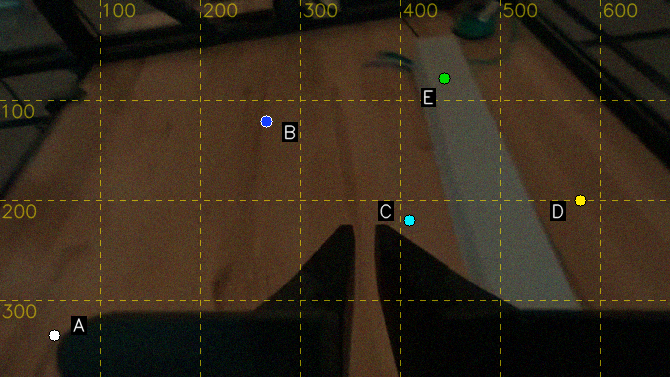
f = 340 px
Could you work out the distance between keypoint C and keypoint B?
0.232m
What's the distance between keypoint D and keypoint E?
0.188m
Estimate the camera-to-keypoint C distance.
0.326m
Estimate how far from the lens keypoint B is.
0.445m
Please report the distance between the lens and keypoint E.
0.392m
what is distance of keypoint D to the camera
0.320m
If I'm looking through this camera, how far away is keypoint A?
0.292m
